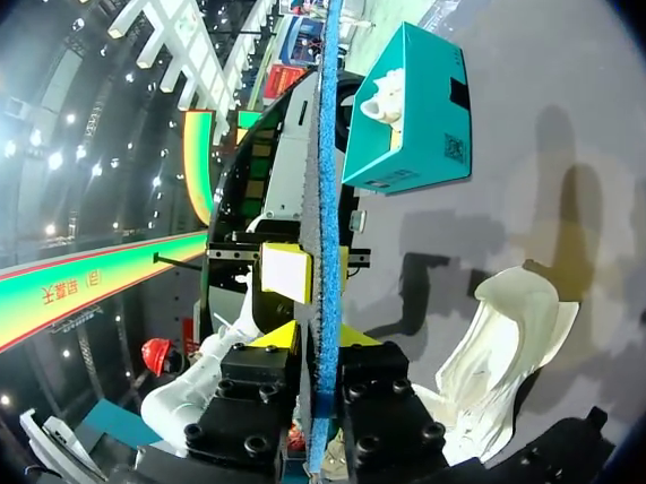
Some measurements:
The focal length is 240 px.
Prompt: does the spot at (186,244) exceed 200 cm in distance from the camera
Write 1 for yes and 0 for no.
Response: 1

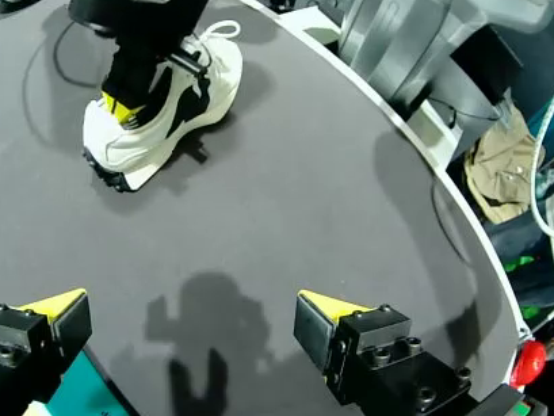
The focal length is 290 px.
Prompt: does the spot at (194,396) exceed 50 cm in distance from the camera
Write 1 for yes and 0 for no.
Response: 0

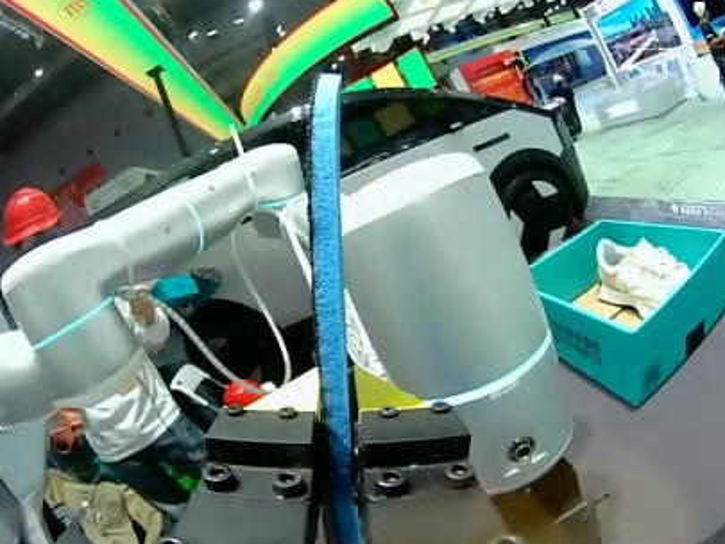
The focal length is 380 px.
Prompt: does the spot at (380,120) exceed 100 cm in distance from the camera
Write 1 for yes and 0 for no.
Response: 1

